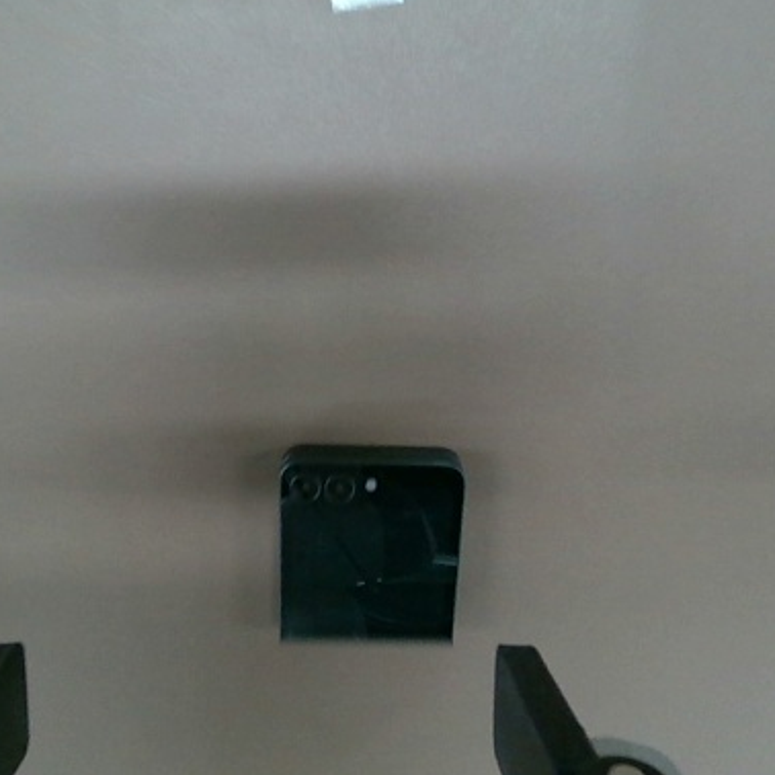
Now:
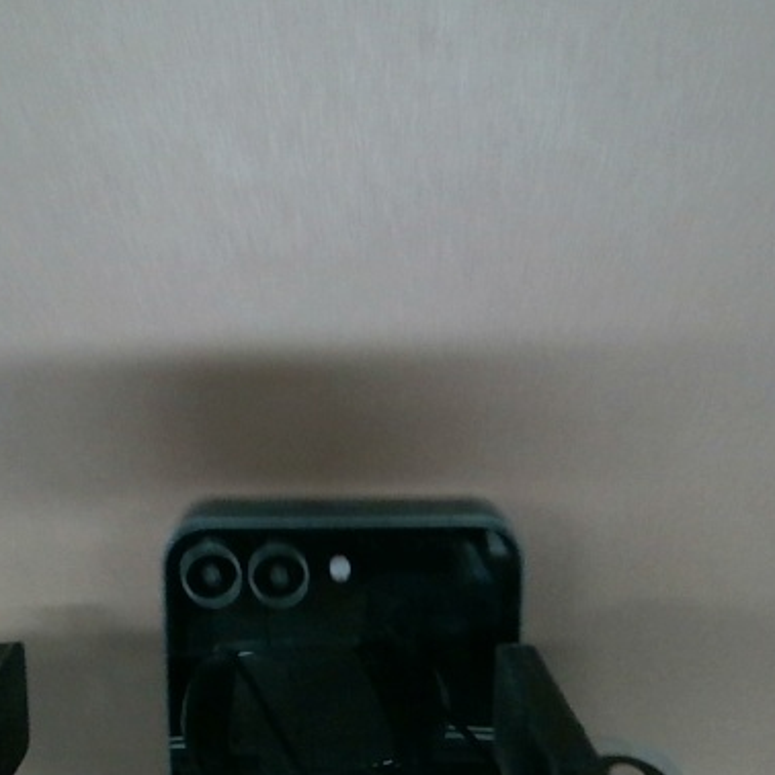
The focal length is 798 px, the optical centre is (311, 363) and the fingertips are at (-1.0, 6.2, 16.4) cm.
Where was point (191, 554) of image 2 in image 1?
[293, 476]
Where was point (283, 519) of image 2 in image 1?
[339, 458]
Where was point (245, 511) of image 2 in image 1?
[318, 449]
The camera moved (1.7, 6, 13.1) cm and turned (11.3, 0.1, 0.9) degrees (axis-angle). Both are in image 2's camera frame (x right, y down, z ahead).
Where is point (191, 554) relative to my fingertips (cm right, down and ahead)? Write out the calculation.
In image 1: (293, 476)
Lens distortion: small
With the camera's turn undone = (293, 476) rotated by (-11.3, -0.1, -0.9) degrees = (294, 644)
Parallax in x = 294 − 191 = 103 px
Pixels from centre = 294 − 311 = -17 px
Depth = (focal length × move right − pixels from centre × move ahead) ÷ parallax = (798 × 1.7 − (-17) × 13.1) ÷ 103 = (1356.6 − (-222.7)) ÷ 103 = 1579.3 ÷ 103 = 15.3 cm
Right of the camera = (x − centre x) × depth ÷ focal length = (191 − 311) × 15.3 ÷ 798 = -2.3 cm
Down from the camera = (y − centre y) × depth ÷ focal length = (554 − 363) × 15.3 ÷ 798 = 3.7 cm
Offset = (right, down, depth) − fingertips = (-2.3, 3.7, 15.3) − (-1.0, 6.2, 16.4) = (-1.3, -2.5, -1.1) cm
Between the fingers? no
